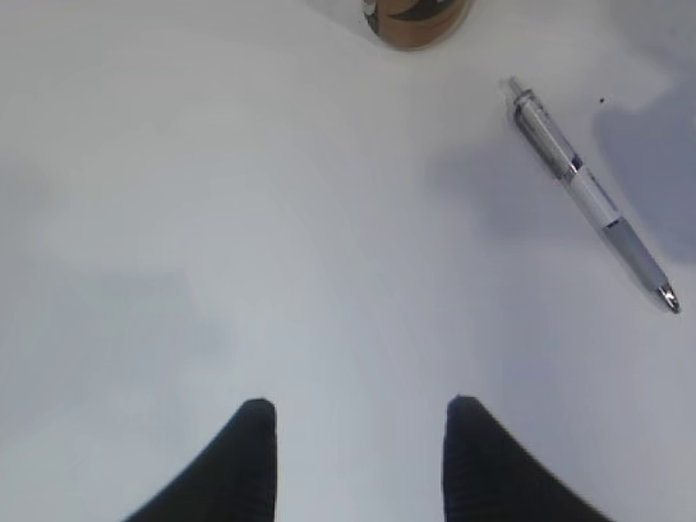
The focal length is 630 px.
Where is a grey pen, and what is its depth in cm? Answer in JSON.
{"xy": [530, 114], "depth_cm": 33.3}
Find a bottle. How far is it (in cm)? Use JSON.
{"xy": [411, 21], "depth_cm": 31.8}
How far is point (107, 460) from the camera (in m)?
0.338
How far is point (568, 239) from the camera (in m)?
0.332
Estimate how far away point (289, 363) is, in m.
0.336
